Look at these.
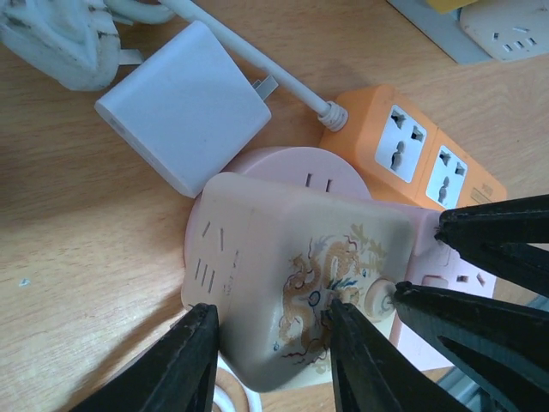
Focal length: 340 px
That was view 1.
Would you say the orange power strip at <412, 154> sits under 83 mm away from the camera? No.
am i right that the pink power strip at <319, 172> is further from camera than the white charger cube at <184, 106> Yes.
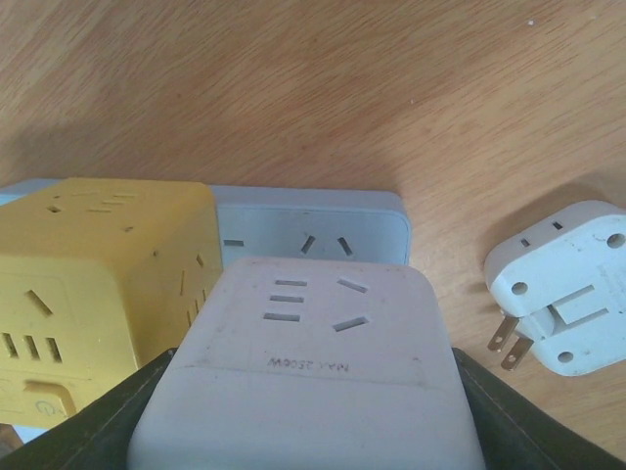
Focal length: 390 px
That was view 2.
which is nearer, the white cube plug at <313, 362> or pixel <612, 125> The white cube plug at <313, 362>.
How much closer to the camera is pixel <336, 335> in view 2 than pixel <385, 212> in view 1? 23 mm.
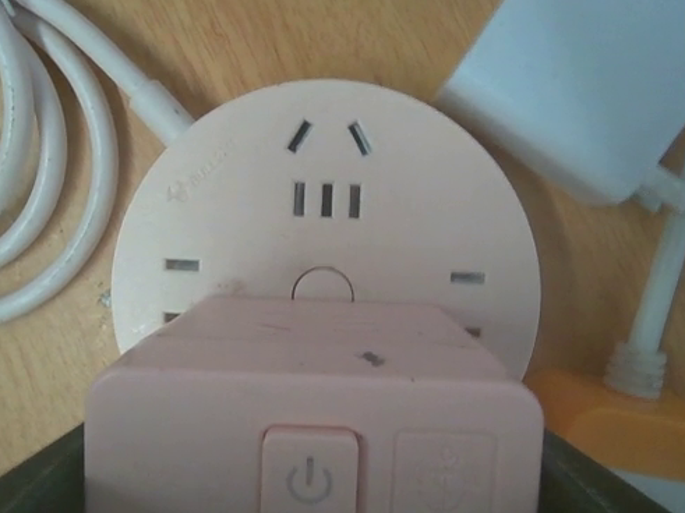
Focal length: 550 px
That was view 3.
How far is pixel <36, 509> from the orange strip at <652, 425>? About 126 mm.
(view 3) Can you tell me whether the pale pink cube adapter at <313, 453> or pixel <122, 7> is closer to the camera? The pale pink cube adapter at <313, 453>.
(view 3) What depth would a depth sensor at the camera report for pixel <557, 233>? About 155 mm.
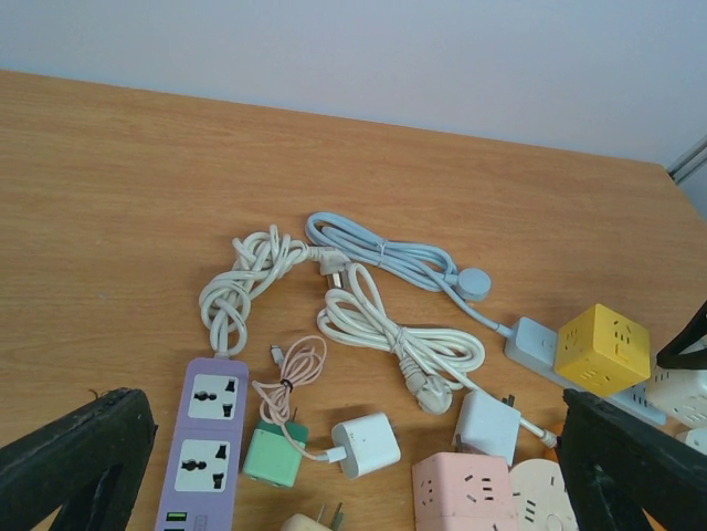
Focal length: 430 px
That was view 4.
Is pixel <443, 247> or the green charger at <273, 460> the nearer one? The green charger at <273, 460>.
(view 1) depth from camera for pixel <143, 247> About 152 mm.
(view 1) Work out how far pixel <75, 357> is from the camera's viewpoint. About 143 mm.
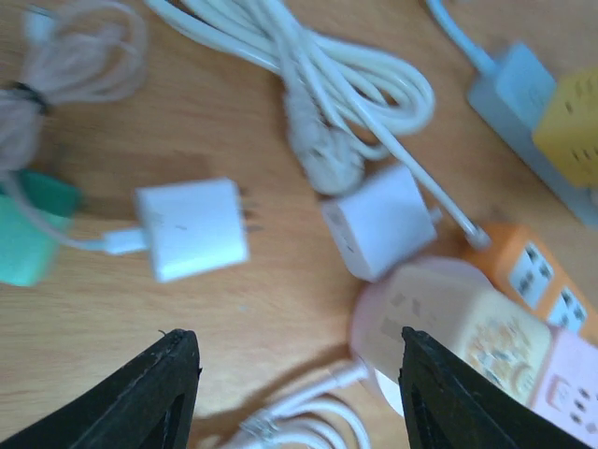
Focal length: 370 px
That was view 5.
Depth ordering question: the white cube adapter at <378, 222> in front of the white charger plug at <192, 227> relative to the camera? No.
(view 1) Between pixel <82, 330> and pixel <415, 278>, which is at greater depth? Pixel <82, 330>.
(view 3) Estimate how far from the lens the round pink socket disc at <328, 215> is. About 125 mm.
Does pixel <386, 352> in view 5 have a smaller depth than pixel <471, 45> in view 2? No.
